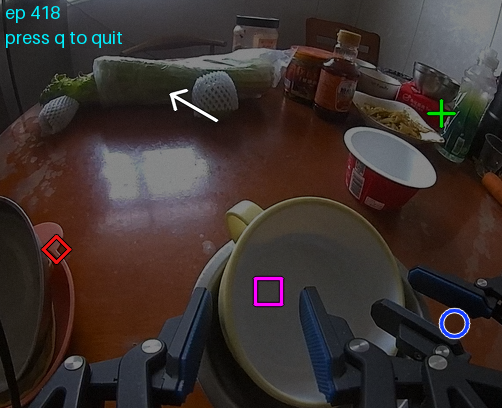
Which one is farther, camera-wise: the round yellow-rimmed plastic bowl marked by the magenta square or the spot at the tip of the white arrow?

the spot at the tip of the white arrow

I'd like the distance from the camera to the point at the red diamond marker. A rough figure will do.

roughly 160 mm

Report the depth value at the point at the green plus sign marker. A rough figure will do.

roughly 426 mm

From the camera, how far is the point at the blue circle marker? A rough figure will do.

roughly 173 mm

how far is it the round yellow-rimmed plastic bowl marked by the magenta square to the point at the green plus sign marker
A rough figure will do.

roughly 528 mm

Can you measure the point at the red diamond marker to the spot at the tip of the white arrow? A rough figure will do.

roughly 294 mm

